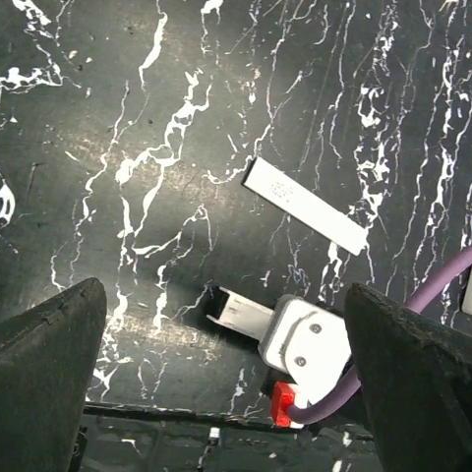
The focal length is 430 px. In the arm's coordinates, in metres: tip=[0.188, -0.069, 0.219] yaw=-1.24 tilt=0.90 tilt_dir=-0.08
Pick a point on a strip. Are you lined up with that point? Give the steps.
Strip: at (305, 205)
Where the gripper would land if lowered vertically: (110, 244)
Gap right in the image ≈ 0.182 m
Gap up in the image ≈ 0.031 m
Image right, in the arm's axes = (cos(yaw), sin(yaw)) = (cos(-1.24), sin(-1.24)) = (0.325, -0.946)
Image up, in the arm's axes = (-sin(yaw), cos(yaw)) = (0.946, 0.325)
Move = gap right · image right + gap up · image up = 0.182 · (0.325, -0.946) + 0.031 · (0.946, 0.325) = (0.088, -0.162) m
Target = tip + move = (0.188, -0.069) + (0.088, -0.162) = (0.276, -0.231) m
Length of the move = √(0.088² + (-0.162)²) = 0.184 m
Lined up (within 0.02 m)? 0.184 ≥ 0.02, so no
